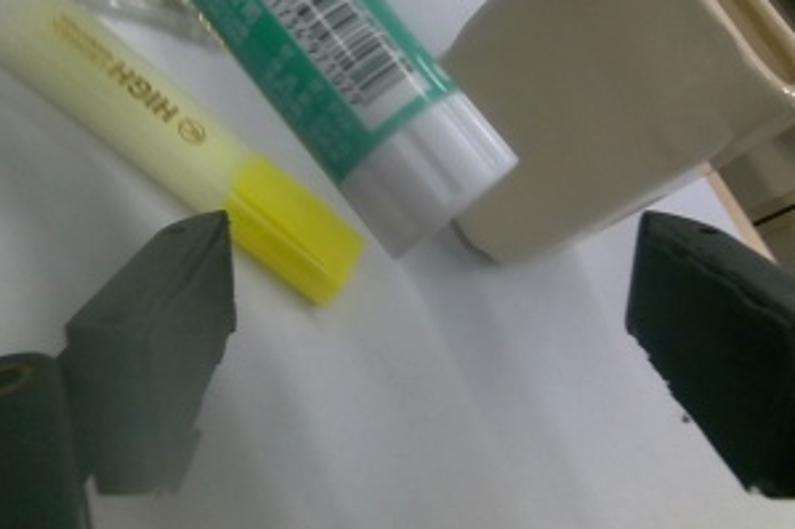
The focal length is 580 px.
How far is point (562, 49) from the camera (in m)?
0.165
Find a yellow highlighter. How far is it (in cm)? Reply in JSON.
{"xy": [25, 22], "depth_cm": 13.7}
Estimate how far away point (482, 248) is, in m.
0.205
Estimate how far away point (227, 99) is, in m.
0.182
